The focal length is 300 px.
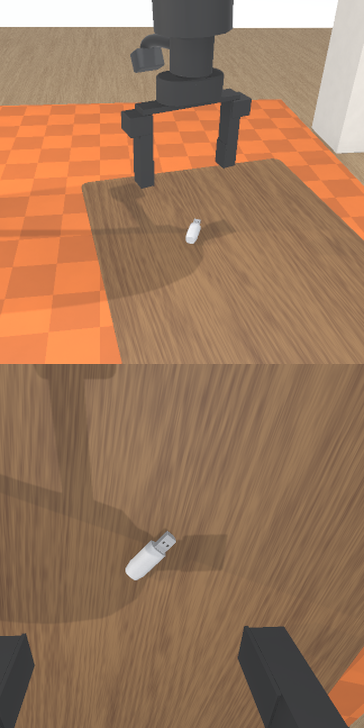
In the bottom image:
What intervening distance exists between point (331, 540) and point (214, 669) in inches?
5.62

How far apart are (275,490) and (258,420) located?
4.4cm

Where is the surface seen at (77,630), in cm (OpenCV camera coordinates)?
(-8.3, 6.7, 22.6)

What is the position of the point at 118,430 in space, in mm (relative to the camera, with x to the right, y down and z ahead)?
(-36, -63, 161)

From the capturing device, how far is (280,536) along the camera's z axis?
212mm

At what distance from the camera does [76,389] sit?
0.483ft

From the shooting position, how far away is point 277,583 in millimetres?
232

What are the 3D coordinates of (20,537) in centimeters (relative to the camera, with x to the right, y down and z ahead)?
(-10.5, -0.6, 18.0)

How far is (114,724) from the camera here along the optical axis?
0.293 metres

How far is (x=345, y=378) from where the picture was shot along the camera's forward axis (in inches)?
6.69

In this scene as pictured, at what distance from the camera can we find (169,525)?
0.194 metres

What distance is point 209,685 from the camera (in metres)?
0.281

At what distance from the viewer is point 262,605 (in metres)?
0.241

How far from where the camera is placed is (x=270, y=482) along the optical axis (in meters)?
0.192
